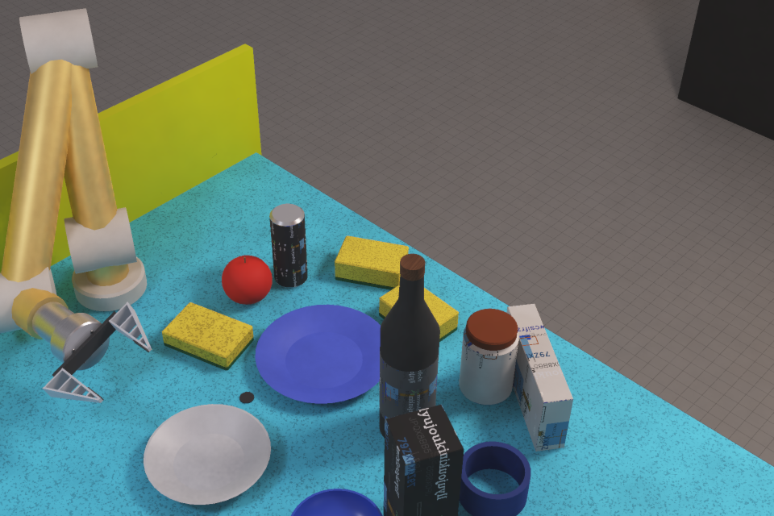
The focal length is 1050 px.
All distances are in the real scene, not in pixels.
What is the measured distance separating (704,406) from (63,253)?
1.600 metres

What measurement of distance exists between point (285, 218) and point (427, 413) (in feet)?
1.552

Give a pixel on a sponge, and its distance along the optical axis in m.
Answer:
(208, 336), 1.530 m

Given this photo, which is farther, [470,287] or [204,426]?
[470,287]

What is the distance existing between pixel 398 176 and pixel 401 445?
211.7 centimetres

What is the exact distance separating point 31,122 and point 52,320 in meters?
0.281

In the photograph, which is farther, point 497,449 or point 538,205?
point 538,205

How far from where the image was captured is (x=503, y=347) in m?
1.400

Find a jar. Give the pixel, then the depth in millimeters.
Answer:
(488, 356), 1404 millimeters

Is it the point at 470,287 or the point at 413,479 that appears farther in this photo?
the point at 470,287

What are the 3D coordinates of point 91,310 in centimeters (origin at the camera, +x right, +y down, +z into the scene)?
(-45.4, 8.1, 161.0)

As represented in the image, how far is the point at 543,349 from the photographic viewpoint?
1.421m

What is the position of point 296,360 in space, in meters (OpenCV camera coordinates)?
(-0.133, 0.150, 1.531)

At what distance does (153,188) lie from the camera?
5.829 ft

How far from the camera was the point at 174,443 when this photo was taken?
1407mm

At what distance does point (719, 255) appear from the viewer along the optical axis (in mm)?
2980

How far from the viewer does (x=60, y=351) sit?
1.383 meters

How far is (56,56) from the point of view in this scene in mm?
1453

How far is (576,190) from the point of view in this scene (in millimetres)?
3203
